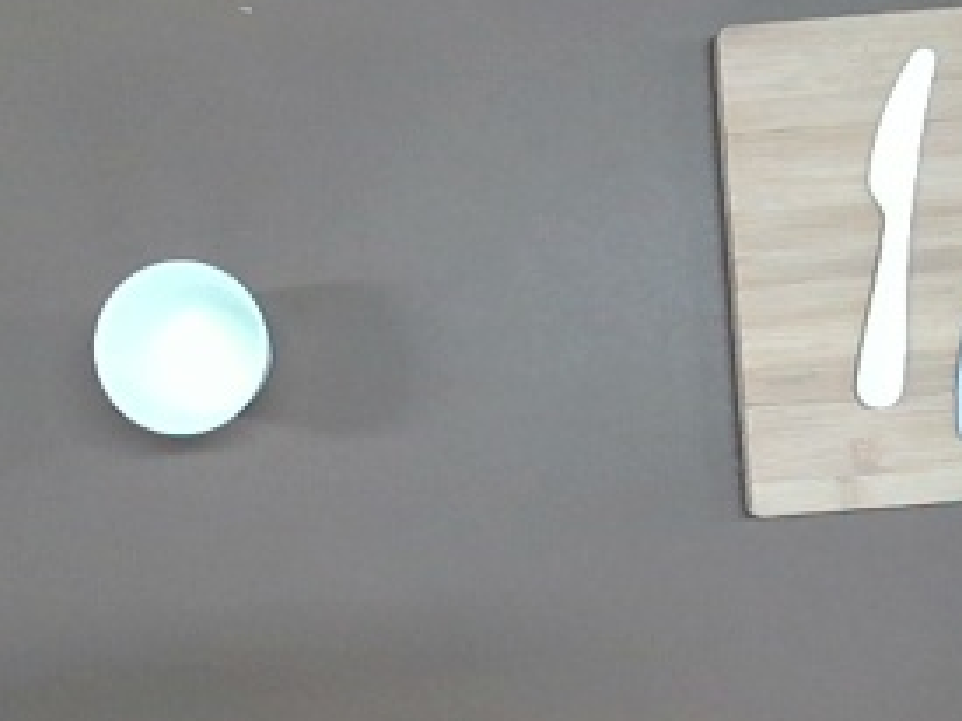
Looking at this photo, what's the depth of the white cup at [180, 344]?
A: 1253 millimeters B: 870 millimeters C: 419 millimeters D: 604 millimeters
D: 604 millimeters
open gripper how much for the white cup at [180, 344]?
A: 131 millimeters B: 78 millimeters
B: 78 millimeters
